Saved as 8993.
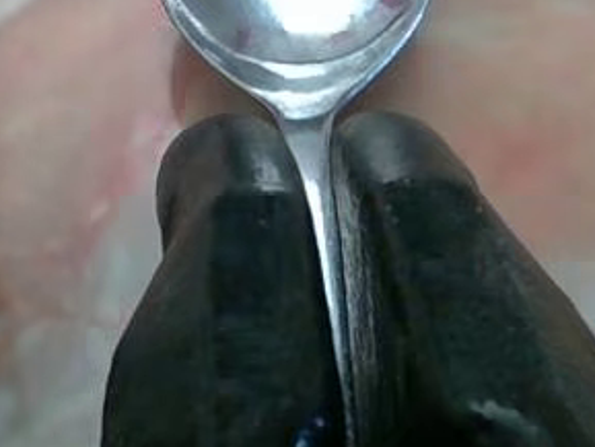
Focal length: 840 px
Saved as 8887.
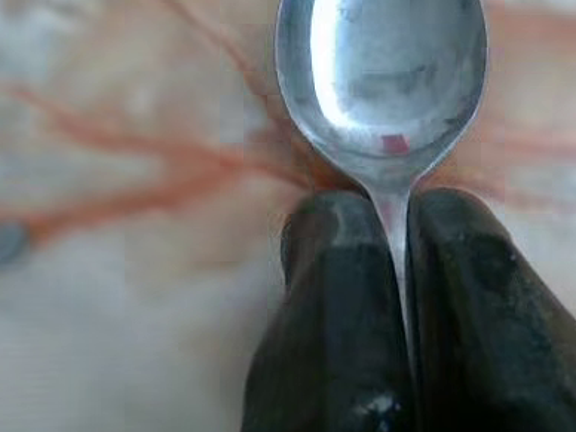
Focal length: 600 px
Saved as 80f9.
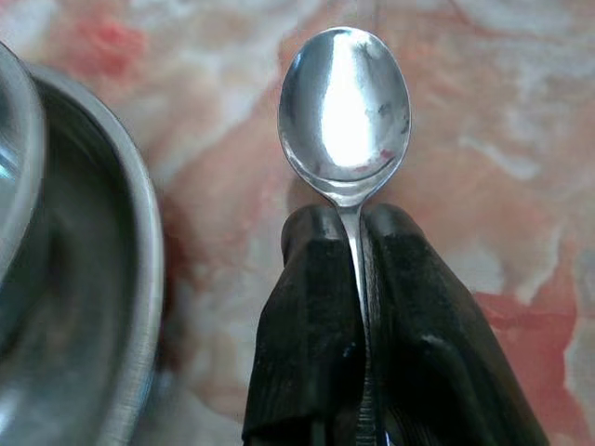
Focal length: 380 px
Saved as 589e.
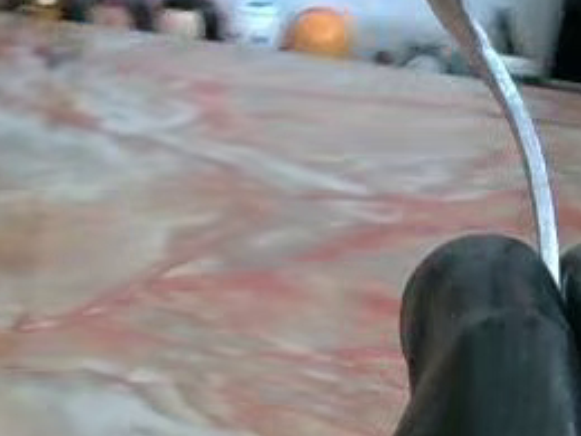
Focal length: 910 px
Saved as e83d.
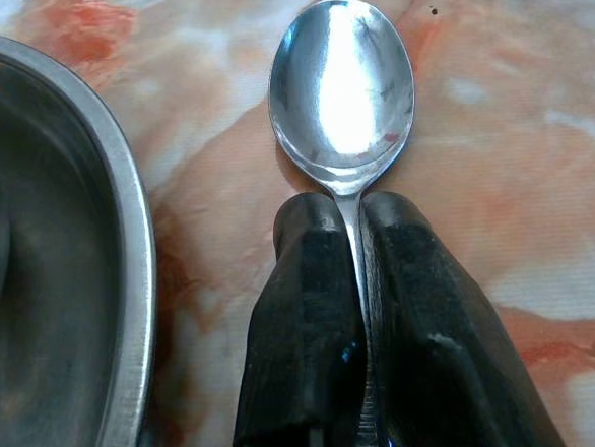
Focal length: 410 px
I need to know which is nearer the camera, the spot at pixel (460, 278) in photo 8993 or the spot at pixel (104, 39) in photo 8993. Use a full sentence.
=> Of the spot at pixel (460, 278) in photo 8993 and the spot at pixel (104, 39) in photo 8993, the one in front from the camera's view is the spot at pixel (460, 278) in photo 8993.
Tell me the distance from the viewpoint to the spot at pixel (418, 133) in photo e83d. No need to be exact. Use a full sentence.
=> The distance from the camera to the spot at pixel (418, 133) in photo e83d is 12 centimetres.
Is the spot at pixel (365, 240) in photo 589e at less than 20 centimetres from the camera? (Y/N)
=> N
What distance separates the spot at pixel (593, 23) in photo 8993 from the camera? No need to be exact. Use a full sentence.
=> Looking through the camera, the spot at pixel (593, 23) in photo 8993 is about 14 centimetres away.
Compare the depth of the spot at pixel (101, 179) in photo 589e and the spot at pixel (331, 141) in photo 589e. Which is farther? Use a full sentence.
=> Of the pair the spot at pixel (101, 179) in photo 589e and the spot at pixel (331, 141) in photo 589e, the one farther out is the spot at pixel (331, 141) in photo 589e.
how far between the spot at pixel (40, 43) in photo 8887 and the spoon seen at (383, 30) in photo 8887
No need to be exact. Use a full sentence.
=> The segment joining the spot at pixel (40, 43) in photo 8887 and the spoon seen at (383, 30) in photo 8887 has a length of 9 centimetres.
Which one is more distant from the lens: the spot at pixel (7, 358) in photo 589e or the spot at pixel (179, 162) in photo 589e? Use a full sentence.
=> Between the spot at pixel (179, 162) in photo 589e and the spot at pixel (7, 358) in photo 589e, the one that lies farther from the camera is the spot at pixel (179, 162) in photo 589e.
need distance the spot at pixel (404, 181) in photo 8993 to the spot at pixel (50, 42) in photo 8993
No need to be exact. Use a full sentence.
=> The 3D distance between the spot at pixel (404, 181) in photo 8993 and the spot at pixel (50, 42) in photo 8993 comes to 8 centimetres.
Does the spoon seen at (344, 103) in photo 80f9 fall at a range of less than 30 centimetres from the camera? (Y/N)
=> Y
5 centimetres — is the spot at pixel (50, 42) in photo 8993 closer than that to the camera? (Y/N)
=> N
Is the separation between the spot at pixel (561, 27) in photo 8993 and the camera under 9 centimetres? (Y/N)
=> N
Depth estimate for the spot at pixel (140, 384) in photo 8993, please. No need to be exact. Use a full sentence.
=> The depth at the spot at pixel (140, 384) in photo 8993 is 6 centimetres.
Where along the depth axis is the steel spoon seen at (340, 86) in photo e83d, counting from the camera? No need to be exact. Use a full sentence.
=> The range from the camera to the steel spoon seen at (340, 86) in photo e83d is 13 centimetres.
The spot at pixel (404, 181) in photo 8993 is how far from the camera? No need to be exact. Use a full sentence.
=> The depth of the spot at pixel (404, 181) in photo 8993 is 8 centimetres.
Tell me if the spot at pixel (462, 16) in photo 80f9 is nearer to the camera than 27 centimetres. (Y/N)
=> Y
